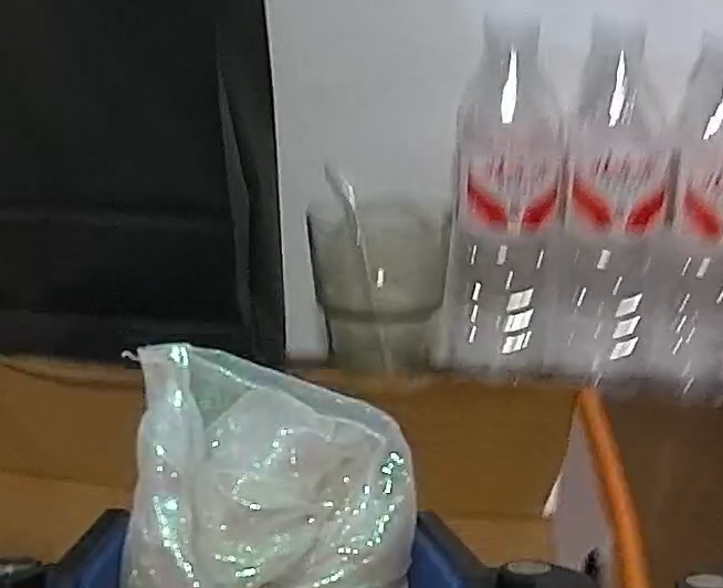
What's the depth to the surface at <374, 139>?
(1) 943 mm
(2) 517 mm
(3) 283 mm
2
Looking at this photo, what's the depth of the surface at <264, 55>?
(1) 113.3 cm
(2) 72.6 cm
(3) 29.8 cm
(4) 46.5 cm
4
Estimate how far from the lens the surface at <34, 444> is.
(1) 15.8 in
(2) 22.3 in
1
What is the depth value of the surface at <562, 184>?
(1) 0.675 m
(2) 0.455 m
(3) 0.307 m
2
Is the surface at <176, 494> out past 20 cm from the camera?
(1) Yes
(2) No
2
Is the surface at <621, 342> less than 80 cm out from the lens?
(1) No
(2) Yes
2
